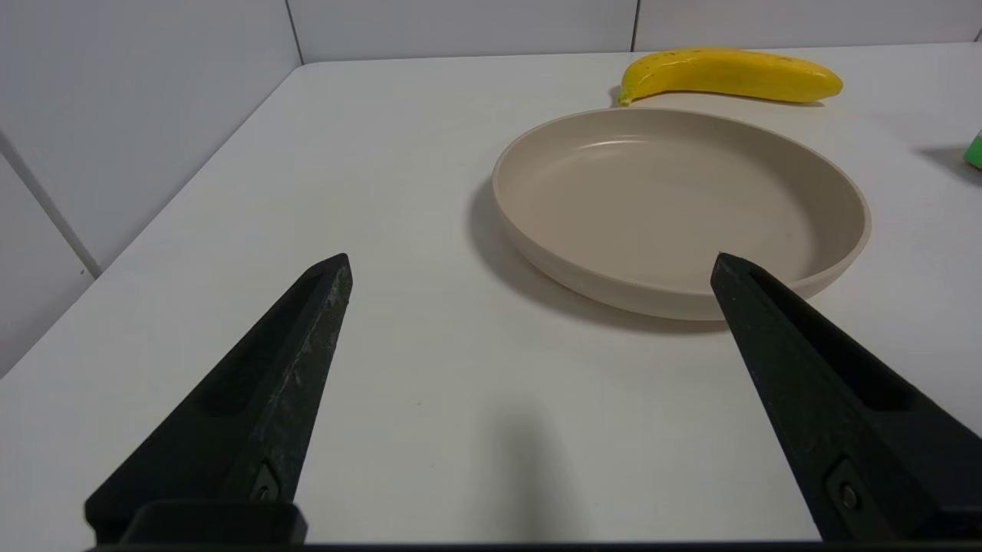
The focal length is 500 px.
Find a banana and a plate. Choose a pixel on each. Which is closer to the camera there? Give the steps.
Banana: pixel (729, 75), depth ≈ 46.0 cm
Plate: pixel (844, 253), depth ≈ 24.4 cm
Compare the depths: 24.4 < 46.0
Closer: plate
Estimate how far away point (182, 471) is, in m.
0.064
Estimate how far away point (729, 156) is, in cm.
35.6
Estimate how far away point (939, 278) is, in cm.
27.2
